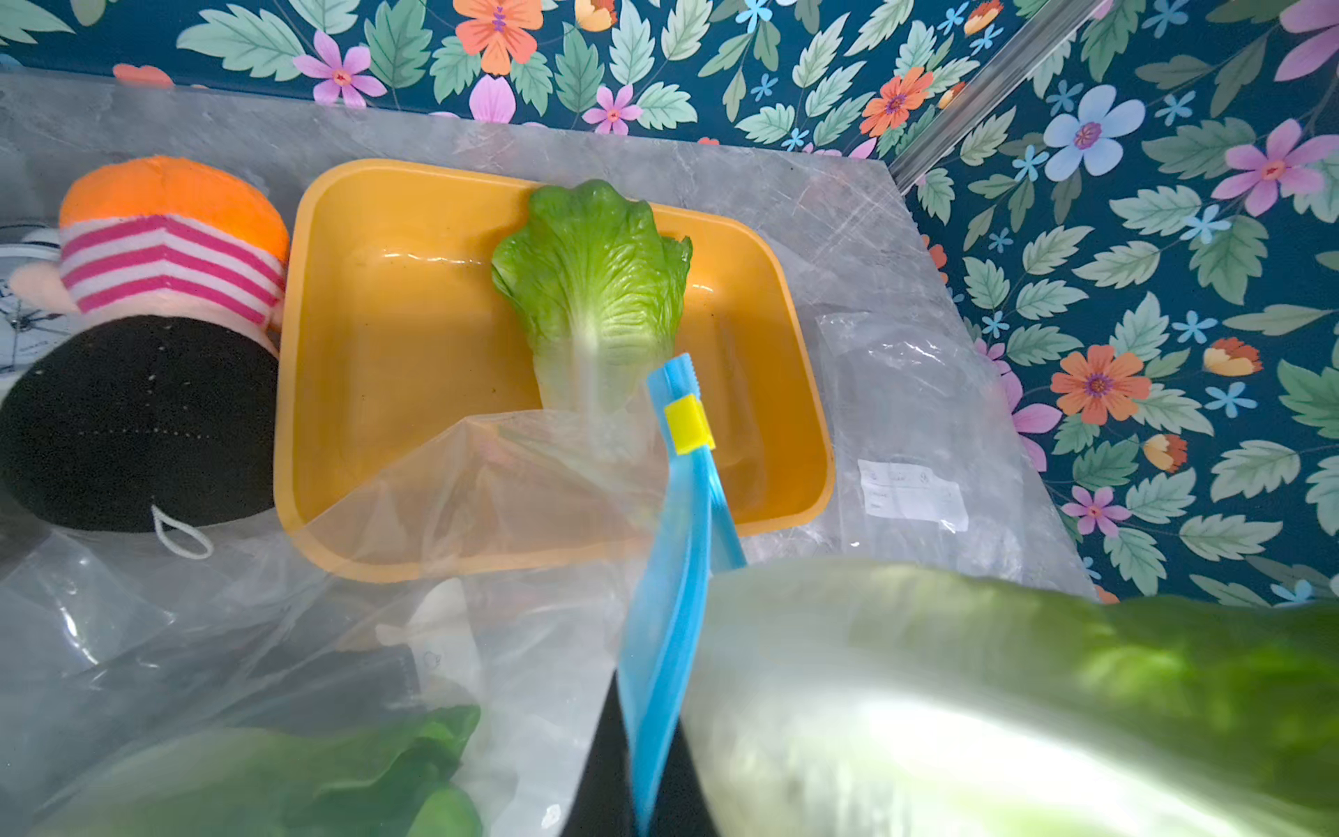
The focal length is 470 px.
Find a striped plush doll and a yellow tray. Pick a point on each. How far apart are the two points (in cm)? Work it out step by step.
Striped plush doll: at (137, 420), depth ≈ 19.8 cm
Yellow tray: at (406, 353), depth ≈ 33.3 cm
Difference in the image plane ≈ 6.4 cm
Depth difference = 33.3 - 19.8 = 13.5 cm
Distance = √(difference in the image plane² + depth difference²) = √(6.4² + 13.5²) = 14.9 cm
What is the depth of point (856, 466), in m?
0.453
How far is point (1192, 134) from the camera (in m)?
0.450
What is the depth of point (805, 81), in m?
0.522
